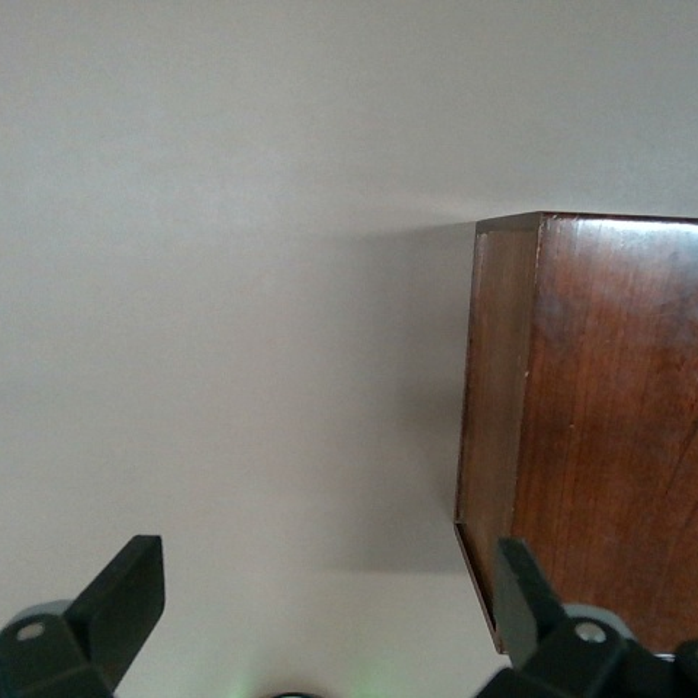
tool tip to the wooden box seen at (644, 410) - 332 millimetres
